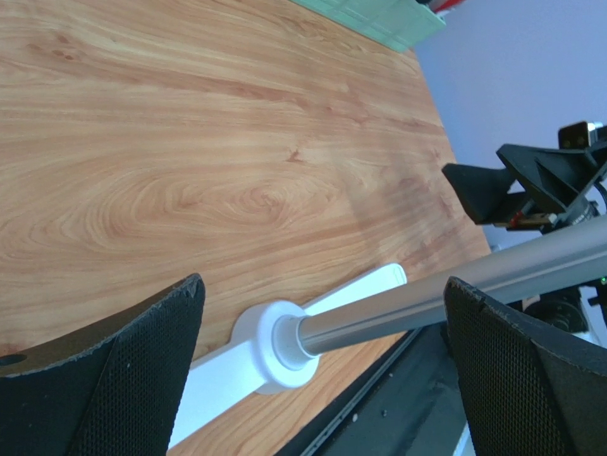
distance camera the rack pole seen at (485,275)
About 0.180 meters.
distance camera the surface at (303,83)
About 0.437 meters.
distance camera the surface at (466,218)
About 0.723 meters.
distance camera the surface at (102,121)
About 0.248 meters.
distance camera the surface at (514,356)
About 0.090 meters.
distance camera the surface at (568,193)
About 0.372 meters.
